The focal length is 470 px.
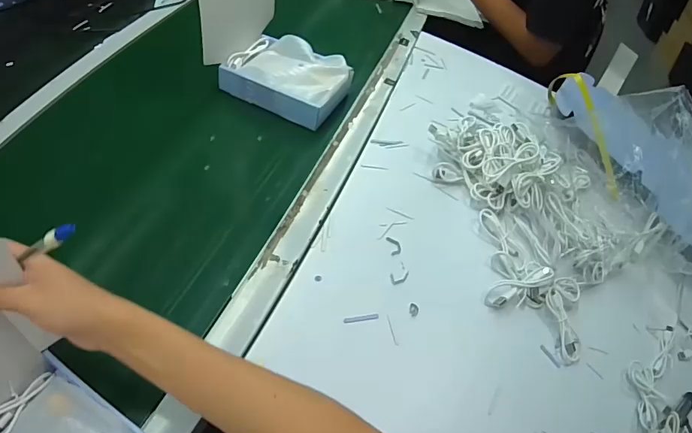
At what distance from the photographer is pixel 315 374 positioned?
45.1 centimetres

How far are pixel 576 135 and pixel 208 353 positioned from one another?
0.718 metres

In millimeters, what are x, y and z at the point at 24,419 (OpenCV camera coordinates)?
(-266, 189, 306)

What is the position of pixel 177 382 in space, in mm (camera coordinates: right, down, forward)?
(-117, 123, 306)

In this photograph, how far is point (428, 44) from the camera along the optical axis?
2.821 feet

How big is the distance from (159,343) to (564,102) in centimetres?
73.7

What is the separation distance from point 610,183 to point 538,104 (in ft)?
0.708

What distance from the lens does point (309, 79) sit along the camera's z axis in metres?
0.638

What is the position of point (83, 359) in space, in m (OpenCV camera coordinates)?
(-0.289, 0.172, 0.449)

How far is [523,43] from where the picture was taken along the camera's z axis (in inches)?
34.02

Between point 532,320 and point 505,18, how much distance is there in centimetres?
61.7

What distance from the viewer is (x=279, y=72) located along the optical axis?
644mm

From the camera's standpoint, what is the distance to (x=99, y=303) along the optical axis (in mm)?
288

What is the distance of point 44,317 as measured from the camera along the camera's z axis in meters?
0.268

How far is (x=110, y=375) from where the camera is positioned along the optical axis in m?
0.471

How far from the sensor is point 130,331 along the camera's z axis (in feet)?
0.968
